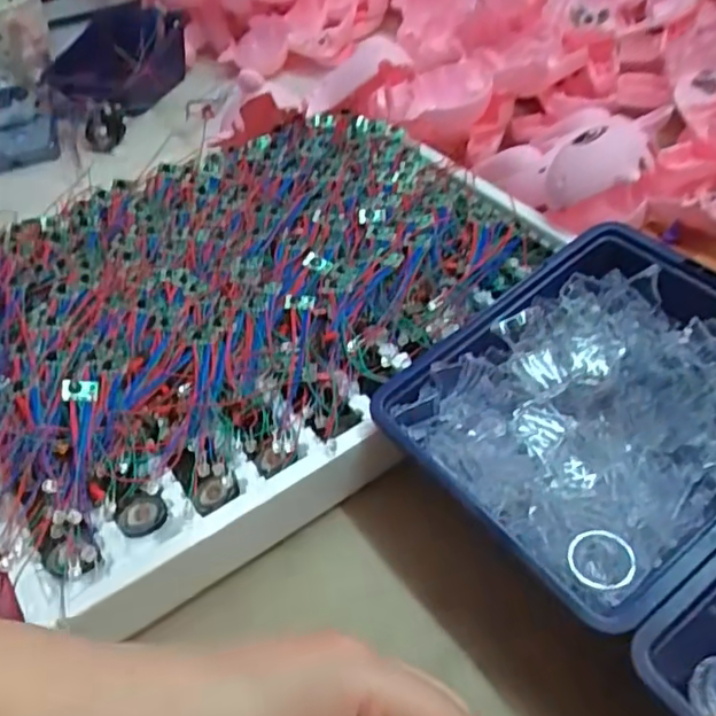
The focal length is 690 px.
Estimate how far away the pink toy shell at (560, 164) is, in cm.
44.0
